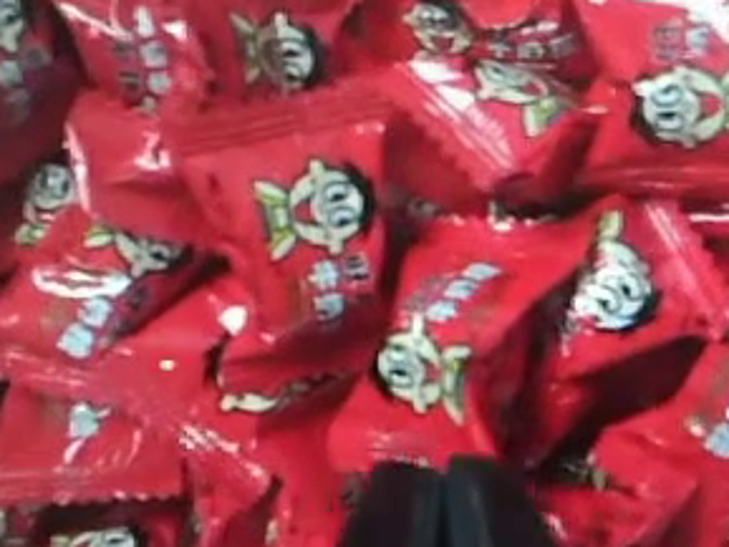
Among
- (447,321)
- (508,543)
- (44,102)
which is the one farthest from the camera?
(44,102)

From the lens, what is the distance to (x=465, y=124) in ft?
0.542

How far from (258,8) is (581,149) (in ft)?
0.169

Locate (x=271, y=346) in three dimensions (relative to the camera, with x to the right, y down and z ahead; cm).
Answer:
(-1.3, 1.0, 17.8)

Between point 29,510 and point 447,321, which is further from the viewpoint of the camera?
point 29,510

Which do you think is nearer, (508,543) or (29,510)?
(508,543)

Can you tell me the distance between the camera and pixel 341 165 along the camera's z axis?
0.570 feet

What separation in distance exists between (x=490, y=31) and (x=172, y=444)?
0.252ft

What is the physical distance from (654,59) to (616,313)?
0.114 ft

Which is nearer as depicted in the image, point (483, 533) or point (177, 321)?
point (483, 533)

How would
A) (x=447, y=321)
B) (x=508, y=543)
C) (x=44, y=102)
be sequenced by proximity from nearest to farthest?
(x=508, y=543) < (x=447, y=321) < (x=44, y=102)

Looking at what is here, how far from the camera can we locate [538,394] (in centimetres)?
17.4

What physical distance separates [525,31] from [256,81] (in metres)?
0.041

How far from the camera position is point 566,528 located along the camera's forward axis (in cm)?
17.0

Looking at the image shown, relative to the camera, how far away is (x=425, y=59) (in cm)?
18.9

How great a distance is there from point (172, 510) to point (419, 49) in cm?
8.4

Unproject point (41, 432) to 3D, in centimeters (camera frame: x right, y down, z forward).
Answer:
(-4.9, 2.4, 19.5)

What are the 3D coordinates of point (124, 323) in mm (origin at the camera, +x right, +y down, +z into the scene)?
(-35, 7, 184)

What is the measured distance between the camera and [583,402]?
174mm

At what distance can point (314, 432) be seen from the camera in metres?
0.182

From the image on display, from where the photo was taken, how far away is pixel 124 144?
18.0 centimetres

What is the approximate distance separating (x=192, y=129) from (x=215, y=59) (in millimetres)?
11

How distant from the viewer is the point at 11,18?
7.13 inches
